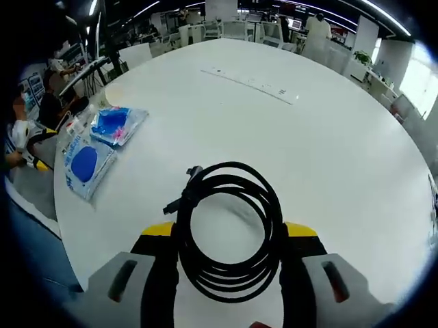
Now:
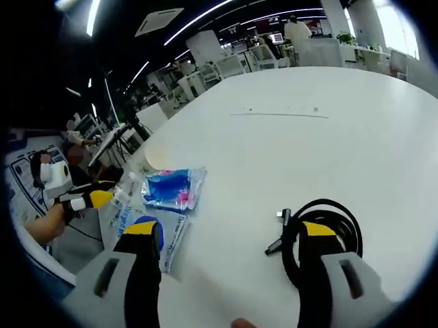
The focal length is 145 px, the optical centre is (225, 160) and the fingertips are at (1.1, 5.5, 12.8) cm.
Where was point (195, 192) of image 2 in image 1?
[129, 131]
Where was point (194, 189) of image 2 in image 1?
[128, 128]
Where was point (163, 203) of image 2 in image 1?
[104, 137]
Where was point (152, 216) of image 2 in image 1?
[93, 147]
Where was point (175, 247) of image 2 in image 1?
[98, 176]
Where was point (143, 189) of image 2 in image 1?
[93, 121]
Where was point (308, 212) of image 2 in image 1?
[214, 177]
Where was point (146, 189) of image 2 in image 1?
[95, 121]
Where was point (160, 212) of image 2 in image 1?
[99, 144]
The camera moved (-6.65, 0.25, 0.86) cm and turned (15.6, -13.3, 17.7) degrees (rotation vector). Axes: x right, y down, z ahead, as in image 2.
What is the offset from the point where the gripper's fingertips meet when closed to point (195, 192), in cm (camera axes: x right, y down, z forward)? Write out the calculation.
Match in image 1: (129, 131)
Lens distortion: too large to triangulate
Depth ≈ 24.8 cm
Right of the camera ≈ -5.4 cm
Down from the camera ≈ 5.7 cm
Offset = (right, down, depth) − fingertips = (-5.4, 5.7, 24.8) − (1.1, 5.5, 12.8) = (-6.5, 0.2, 12.0) cm
Between the fingers? no
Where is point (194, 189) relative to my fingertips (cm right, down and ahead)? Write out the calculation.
Match in image 1: (128, 128)
Lens distortion: too large to triangulate
Depth ≈ 24.5 cm
Right of the camera ≈ -5.5 cm
Down from the camera ≈ 5.1 cm
Offset = (right, down, depth) − fingertips = (-5.5, 5.1, 24.5) − (1.1, 5.5, 12.8) = (-6.6, -0.4, 11.7) cm
Between the fingers? no
